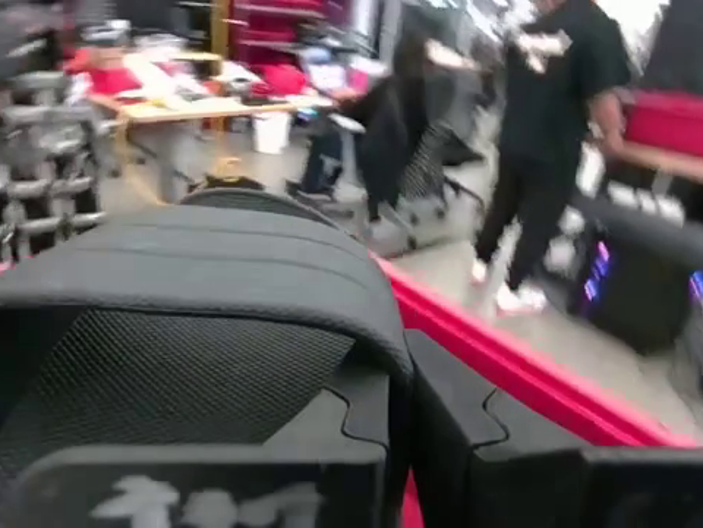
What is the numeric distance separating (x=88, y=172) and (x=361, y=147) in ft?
4.431

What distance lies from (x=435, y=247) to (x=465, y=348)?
9.212 feet

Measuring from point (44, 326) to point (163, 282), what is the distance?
60 millimetres

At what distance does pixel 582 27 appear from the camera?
1697 mm

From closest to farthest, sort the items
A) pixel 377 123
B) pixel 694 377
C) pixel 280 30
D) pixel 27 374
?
pixel 27 374 < pixel 694 377 < pixel 377 123 < pixel 280 30

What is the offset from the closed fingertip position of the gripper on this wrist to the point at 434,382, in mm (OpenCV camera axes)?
(4, 0, -32)

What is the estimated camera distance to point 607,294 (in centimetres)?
225.6

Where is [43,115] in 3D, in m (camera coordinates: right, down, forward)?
(-1.222, -0.589, 1.852)

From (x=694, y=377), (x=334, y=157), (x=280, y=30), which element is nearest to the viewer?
(x=694, y=377)

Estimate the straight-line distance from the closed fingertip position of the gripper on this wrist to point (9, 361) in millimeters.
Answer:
91

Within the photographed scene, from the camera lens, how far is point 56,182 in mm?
1990

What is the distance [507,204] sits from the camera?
2278 mm

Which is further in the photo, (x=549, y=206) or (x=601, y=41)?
(x=549, y=206)

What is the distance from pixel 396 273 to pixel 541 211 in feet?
6.363

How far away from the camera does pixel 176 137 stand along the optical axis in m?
2.632

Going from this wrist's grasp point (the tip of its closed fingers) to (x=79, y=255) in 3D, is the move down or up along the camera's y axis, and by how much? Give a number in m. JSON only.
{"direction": "up", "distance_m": 0.021}

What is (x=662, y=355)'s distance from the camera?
214.4 centimetres

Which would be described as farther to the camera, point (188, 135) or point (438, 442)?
point (188, 135)

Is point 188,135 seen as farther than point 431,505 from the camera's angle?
Yes

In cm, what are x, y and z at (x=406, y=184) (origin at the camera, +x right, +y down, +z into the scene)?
(30.7, -44.8, 267.7)

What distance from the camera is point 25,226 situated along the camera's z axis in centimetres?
199.2

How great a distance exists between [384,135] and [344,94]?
662mm

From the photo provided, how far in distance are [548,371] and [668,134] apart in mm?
2287

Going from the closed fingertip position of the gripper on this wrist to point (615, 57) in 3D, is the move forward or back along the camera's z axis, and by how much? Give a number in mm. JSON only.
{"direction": "forward", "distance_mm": 1590}

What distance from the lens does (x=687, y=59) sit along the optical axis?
8.532ft

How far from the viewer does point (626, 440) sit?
279mm

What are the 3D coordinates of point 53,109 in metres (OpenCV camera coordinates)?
(-1.192, -0.618, 1.870)
